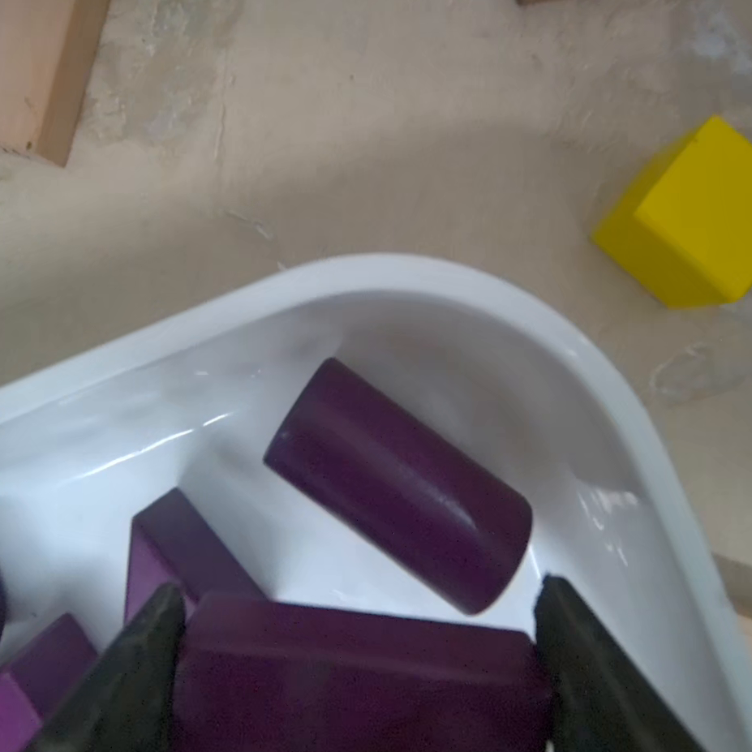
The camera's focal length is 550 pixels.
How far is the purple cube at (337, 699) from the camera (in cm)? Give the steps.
Real span ~ 5.7 cm
Edges: (174, 699), (550, 699)
Apparent span = 550 - 174 = 376 px
Depth = focal length * real span / apparent span = 550 * 5.7 / 376 = 8.3 cm
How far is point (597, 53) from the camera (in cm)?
16.1
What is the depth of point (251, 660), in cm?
8.4
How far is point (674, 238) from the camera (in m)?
0.128
